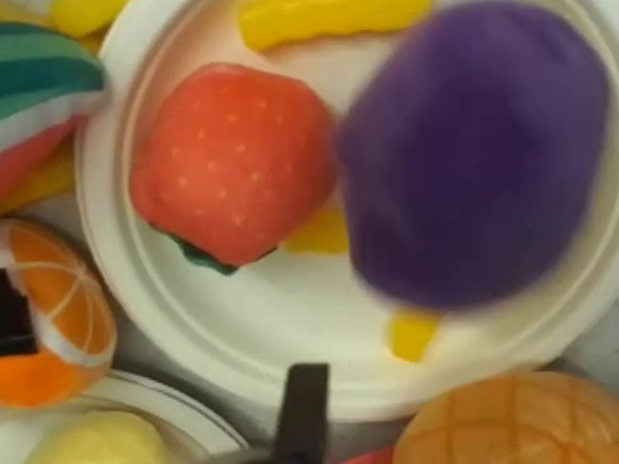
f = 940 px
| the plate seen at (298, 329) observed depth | 0.315 m |
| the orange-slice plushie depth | 0.266 m |
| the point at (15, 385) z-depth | 0.261 m |
